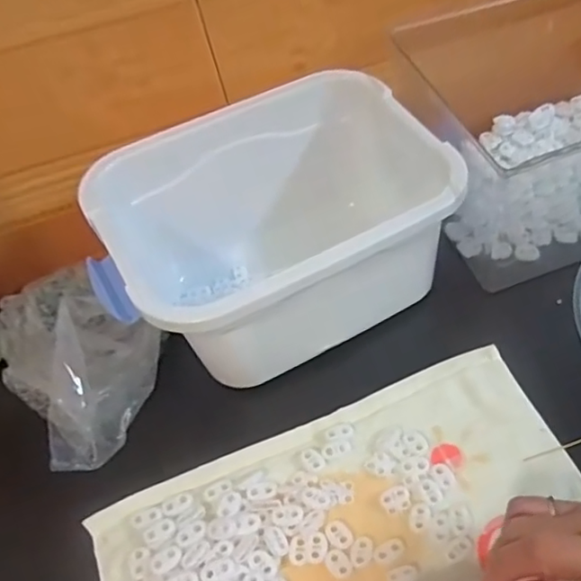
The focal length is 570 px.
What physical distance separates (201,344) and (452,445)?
210mm

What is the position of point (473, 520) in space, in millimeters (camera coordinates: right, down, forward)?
(126, 159, 360)

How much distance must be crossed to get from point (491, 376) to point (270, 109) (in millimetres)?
293

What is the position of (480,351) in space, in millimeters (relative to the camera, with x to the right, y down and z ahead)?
(161, 51, 462)

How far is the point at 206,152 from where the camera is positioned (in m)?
0.538

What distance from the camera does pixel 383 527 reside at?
371 millimetres

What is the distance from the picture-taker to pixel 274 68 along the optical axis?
53.6 centimetres

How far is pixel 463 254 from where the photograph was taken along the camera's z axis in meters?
0.528

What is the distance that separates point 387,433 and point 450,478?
0.061 meters

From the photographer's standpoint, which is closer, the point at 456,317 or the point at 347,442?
the point at 347,442

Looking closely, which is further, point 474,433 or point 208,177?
point 208,177

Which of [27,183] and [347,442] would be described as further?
[27,183]

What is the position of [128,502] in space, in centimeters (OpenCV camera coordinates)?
(-11.6, 15.6, 42.1)

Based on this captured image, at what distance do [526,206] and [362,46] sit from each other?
0.659ft

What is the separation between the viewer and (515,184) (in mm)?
553

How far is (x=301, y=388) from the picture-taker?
1.790 feet

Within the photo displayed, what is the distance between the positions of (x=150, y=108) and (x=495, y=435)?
379 millimetres

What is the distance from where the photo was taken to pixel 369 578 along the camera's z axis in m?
0.350

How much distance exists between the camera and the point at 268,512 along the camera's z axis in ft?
1.286

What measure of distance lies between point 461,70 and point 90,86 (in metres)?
0.320

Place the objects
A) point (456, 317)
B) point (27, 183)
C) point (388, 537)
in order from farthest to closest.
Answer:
point (27, 183)
point (456, 317)
point (388, 537)

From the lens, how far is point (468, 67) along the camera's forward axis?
0.576 metres

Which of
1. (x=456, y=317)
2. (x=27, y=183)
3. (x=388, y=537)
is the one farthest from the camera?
(x=27, y=183)
